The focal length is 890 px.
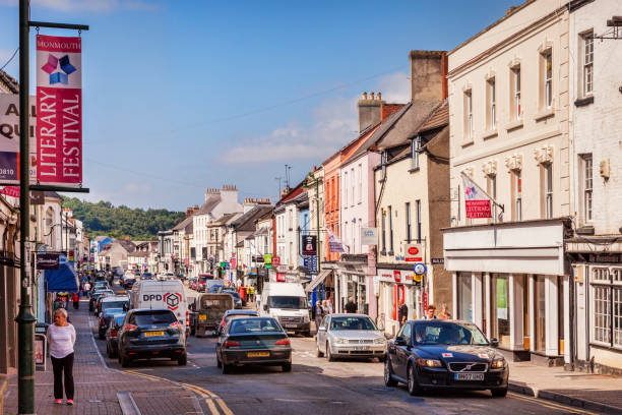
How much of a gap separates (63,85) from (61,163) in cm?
118

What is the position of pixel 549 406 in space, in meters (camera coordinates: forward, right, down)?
(15.93, 4.29, 3.58)

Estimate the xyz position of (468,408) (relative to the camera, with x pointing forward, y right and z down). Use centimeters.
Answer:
(1529, 271, 347)

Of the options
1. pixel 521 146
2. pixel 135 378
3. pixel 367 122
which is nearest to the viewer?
pixel 135 378

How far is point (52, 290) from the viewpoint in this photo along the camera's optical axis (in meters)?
44.2

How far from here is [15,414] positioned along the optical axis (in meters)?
13.7

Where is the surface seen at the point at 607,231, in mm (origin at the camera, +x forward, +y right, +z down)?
(20984, 7022, 566)

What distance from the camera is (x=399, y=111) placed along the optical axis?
48.7 meters

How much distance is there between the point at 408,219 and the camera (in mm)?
39625

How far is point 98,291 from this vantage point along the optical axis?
7794 cm

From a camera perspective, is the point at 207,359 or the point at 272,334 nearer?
the point at 272,334

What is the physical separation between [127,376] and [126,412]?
8699mm

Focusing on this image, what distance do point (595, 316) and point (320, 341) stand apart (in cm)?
1002

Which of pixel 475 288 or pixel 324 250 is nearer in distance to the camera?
pixel 475 288

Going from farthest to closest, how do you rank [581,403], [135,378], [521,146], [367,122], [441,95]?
1. [367,122]
2. [441,95]
3. [521,146]
4. [135,378]
5. [581,403]

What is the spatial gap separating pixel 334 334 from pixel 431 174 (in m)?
10.9

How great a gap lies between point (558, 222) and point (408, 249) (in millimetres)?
11396

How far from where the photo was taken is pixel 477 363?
1672cm

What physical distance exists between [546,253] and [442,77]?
70.3ft

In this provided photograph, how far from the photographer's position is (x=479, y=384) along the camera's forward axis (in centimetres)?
1680

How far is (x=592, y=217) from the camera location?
72.0 feet

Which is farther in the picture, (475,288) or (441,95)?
(441,95)

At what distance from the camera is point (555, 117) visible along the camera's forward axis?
23766 millimetres
